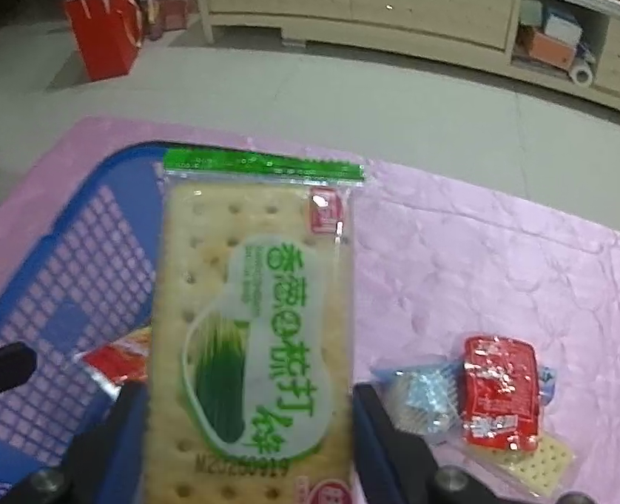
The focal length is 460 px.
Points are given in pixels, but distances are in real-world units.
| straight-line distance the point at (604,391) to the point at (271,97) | 48.6 in. |
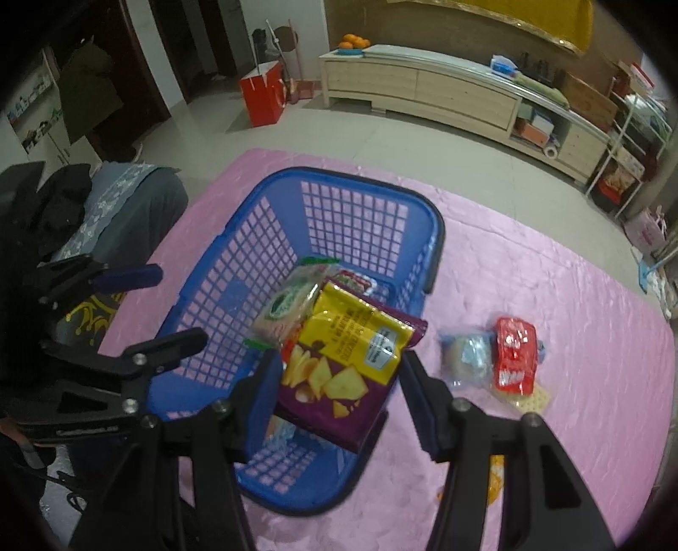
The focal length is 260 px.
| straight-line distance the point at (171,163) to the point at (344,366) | 72.3 in. |
